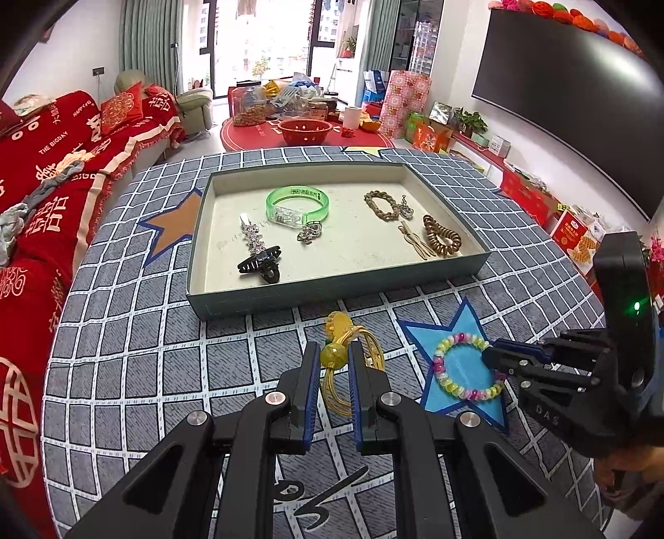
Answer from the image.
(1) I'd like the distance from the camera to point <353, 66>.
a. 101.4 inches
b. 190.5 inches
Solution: a
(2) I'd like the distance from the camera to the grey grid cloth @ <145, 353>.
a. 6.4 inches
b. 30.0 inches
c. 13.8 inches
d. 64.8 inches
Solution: a
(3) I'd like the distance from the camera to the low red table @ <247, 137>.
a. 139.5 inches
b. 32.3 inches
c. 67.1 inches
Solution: b
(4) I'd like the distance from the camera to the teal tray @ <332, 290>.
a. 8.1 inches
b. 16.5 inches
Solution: a
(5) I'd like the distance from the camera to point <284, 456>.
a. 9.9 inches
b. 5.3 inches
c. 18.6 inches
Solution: b
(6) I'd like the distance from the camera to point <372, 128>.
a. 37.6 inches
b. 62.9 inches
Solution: a
